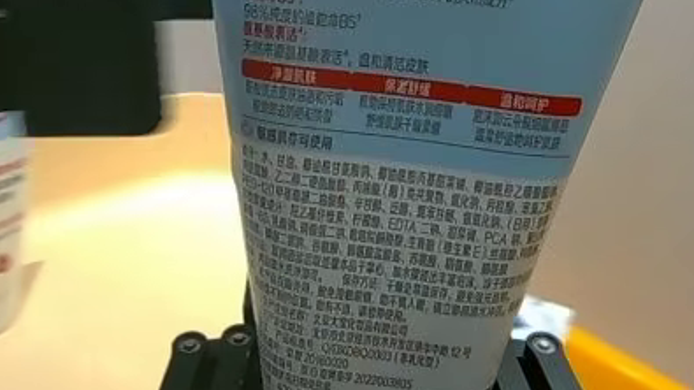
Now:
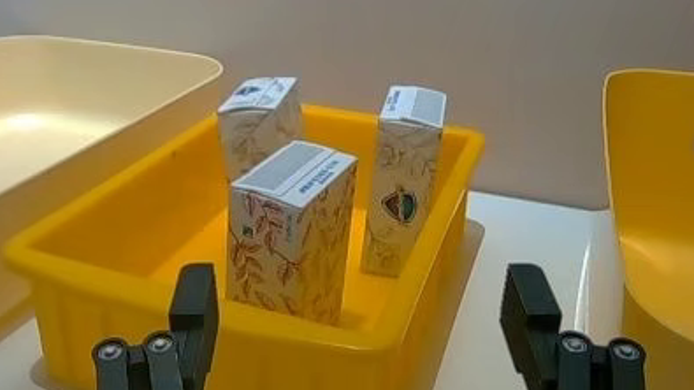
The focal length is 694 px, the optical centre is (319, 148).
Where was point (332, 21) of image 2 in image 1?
[613, 210]
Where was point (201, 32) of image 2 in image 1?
hidden
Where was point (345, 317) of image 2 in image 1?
out of view
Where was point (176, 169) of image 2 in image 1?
hidden
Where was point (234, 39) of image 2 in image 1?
hidden
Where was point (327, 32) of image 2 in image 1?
[601, 219]
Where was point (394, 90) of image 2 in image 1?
out of view
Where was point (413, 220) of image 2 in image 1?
out of view
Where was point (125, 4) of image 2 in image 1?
hidden
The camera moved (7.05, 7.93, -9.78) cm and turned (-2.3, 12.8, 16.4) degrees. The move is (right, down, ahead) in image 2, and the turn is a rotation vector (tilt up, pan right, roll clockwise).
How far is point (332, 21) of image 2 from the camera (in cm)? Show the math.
Same point in image 1: (613, 210)
Lens distortion: small
With the camera's turn undone = (613, 210) rotated by (2.3, -12.8, -16.4) degrees = (446, 120)
Shift in x = 446 - 332 = 114 px
Pixels from centre = 446 - 319 = 127 px
Depth = (focal length × move right - pixels from centre × move ahead) / shift = (694 × 7.05 - 127 × (-9.78)) / 114 = (4892.7 - (-1242.06)) / 114 = 6134.76 / 114 = 53.8 cm
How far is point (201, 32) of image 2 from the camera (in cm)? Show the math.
Same point in image 1: hidden, so can't triangulate
Estimated depth ≈ 57.8 cm
